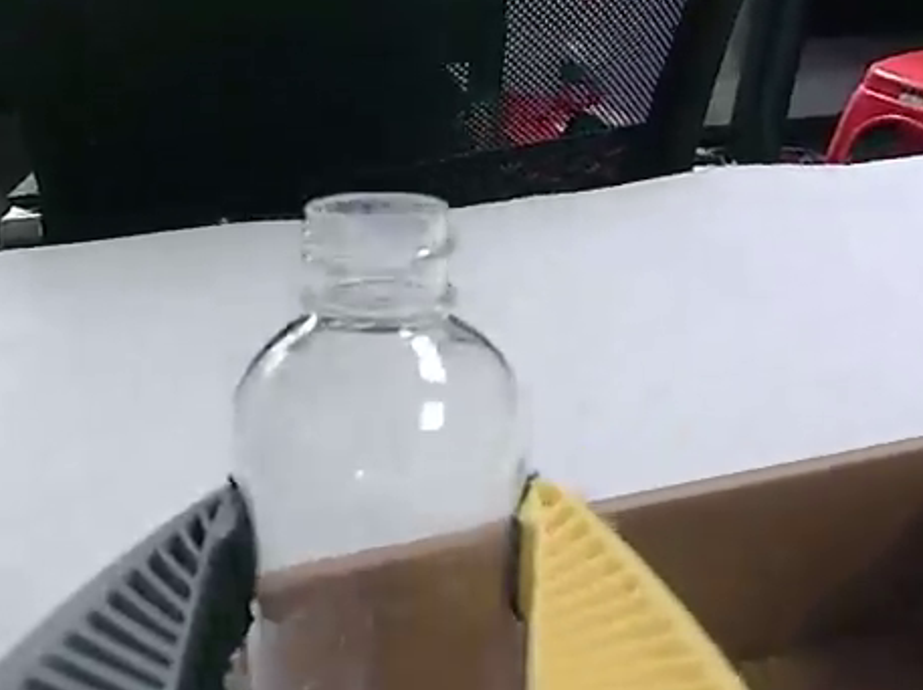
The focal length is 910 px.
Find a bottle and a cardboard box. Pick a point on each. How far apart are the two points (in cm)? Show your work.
Bottle: pixel (376, 410), depth ≈ 11.3 cm
Cardboard box: pixel (839, 571), depth ≈ 19.4 cm
Offset in the image plane ≈ 10.9 cm
Depth offset = 19.4 − 11.3 = 8.1 cm
Total distance = √(offset in the image plane² + depth offset²) = √(10.9² + 8.1²) = 13.6 cm
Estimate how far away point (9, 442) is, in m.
0.27
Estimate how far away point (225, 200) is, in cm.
58.2
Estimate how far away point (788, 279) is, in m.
0.34
